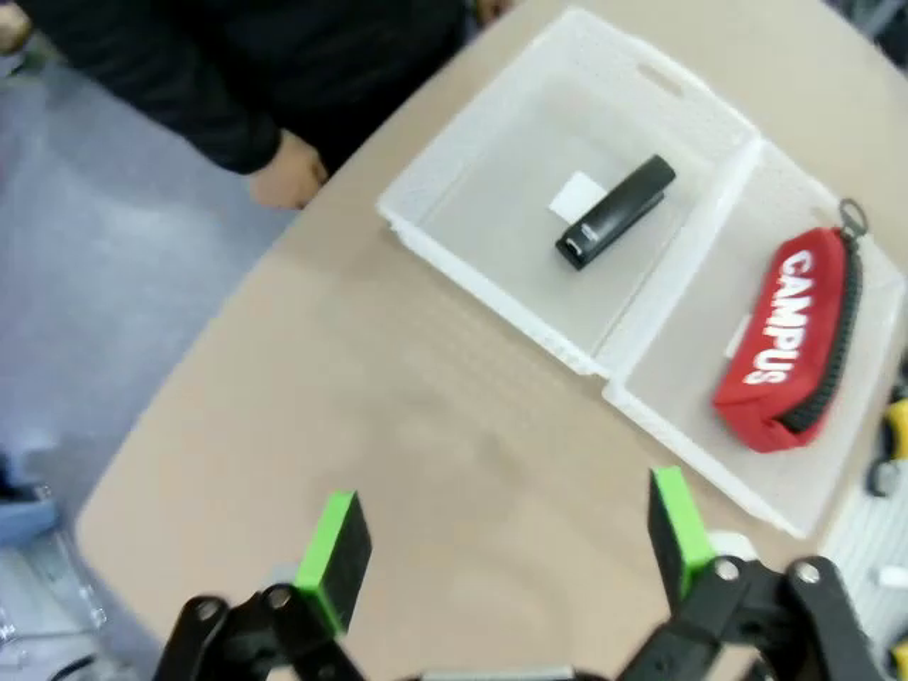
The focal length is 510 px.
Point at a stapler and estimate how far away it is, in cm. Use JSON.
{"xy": [613, 212], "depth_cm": 40.1}
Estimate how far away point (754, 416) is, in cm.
35.6
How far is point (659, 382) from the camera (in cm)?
42.2
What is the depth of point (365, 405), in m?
0.41
